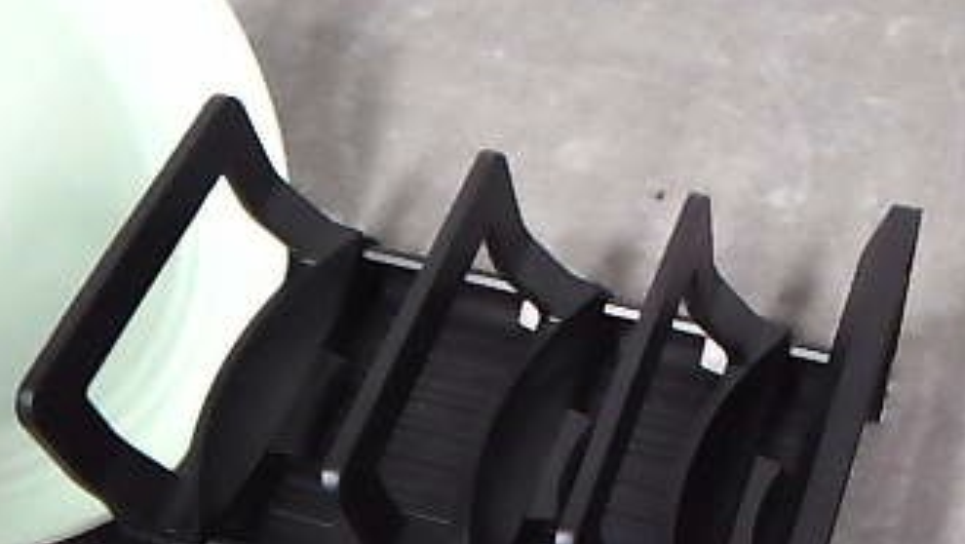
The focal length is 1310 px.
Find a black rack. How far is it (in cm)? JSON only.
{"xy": [533, 478], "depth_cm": 35.9}
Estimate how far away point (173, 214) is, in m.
0.338
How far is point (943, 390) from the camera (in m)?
0.381
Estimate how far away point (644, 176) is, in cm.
42.9
